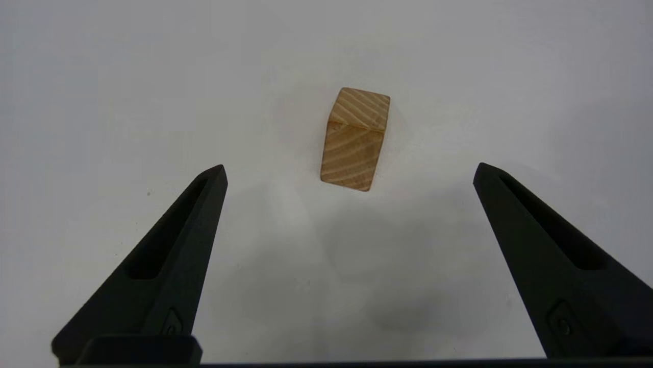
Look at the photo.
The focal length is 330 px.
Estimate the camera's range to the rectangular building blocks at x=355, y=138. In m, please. ~0.140 m
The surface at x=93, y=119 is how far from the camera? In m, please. ~0.166 m
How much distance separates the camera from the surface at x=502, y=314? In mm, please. ~152 mm
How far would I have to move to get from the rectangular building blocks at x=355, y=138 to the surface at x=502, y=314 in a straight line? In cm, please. ~10.6 cm
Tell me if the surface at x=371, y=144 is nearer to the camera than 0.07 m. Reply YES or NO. NO
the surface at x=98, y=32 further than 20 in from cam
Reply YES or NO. NO
